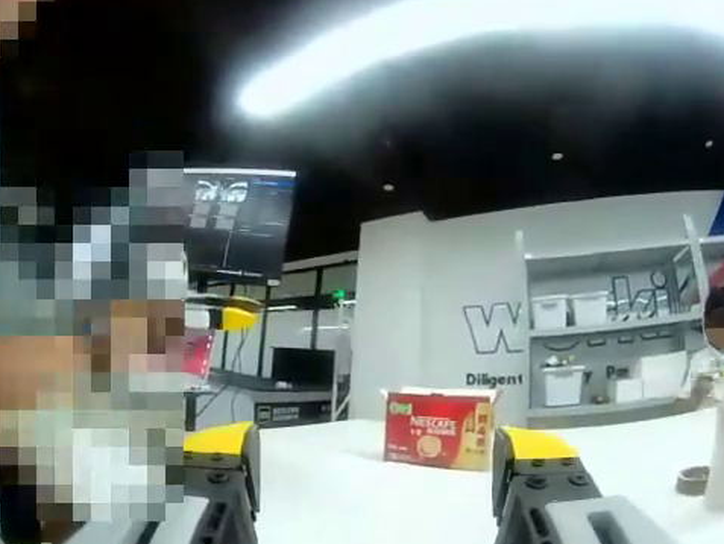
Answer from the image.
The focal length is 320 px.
- The wall monitor at pixel x=239, y=222: how much farther than the red box at pixel x=440, y=430 (centimetres)? Just the number.
= 25.6
- How much distance separates the camera from the table at pixel x=345, y=525 (centimetres)? Just the number.
= 32.8
- Estimate, in the real 3D scene, the distance from the table at pixel x=345, y=525 to the point at x=249, y=183. Use centimetres. Just the number.
= 89.3
- Tell me whether the point at x=249, y=183 is closer to the camera than the point at x=503, y=110.
= yes
- Where along the depth axis is the point at x=210, y=470, counting from the camera (centimetres)? Just the number.
= 7.3
